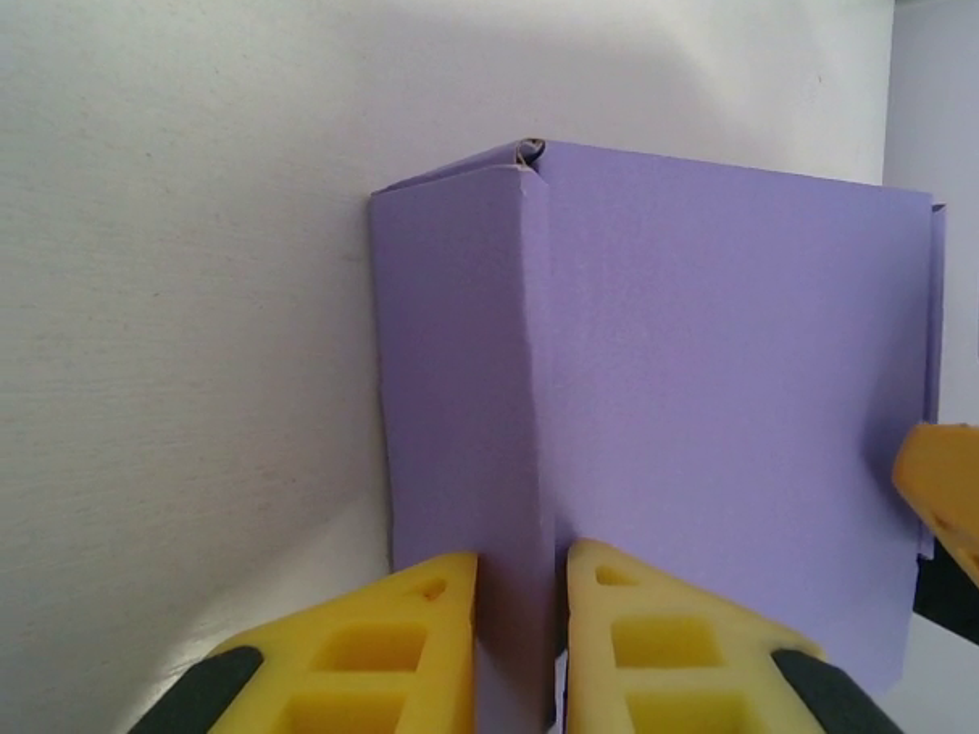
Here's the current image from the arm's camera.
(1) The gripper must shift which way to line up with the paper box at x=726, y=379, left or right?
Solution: right
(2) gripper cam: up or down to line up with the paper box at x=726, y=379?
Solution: up
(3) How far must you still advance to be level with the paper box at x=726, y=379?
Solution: approx. 1.3 in
